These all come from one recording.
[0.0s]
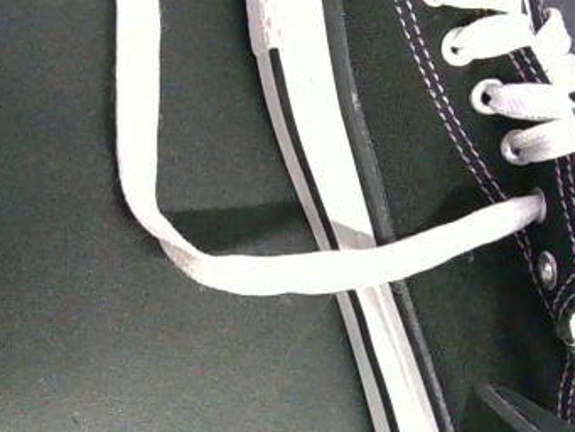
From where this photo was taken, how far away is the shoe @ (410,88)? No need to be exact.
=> 17 cm.
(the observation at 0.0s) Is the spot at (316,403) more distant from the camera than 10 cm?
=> Yes.
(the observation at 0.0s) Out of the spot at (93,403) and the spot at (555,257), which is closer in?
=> The spot at (93,403).
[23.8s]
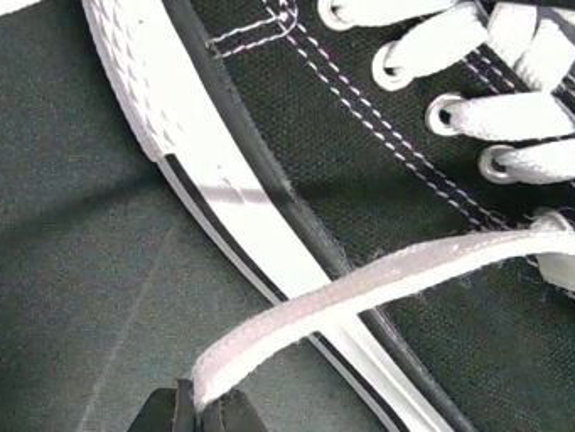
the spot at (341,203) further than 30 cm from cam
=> No.
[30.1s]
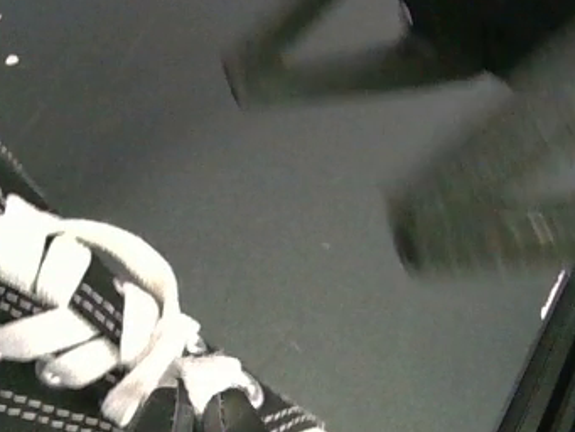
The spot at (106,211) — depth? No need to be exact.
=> 21 cm.
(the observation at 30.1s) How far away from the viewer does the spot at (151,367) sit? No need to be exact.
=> 14 cm.
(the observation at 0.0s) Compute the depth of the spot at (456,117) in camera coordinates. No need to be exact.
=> 18 cm.
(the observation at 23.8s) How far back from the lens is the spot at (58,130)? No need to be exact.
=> 13 cm.
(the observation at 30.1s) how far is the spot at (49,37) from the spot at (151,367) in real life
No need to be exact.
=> 14 cm.
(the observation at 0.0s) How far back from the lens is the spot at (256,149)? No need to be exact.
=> 18 cm.
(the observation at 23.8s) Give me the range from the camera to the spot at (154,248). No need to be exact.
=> 14 cm.
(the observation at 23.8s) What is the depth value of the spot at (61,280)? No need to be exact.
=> 12 cm.
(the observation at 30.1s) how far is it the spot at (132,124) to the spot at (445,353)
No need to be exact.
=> 16 cm.
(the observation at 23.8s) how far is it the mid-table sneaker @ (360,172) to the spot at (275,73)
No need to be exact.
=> 3 cm.
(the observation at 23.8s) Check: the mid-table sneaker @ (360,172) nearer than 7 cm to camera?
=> No.
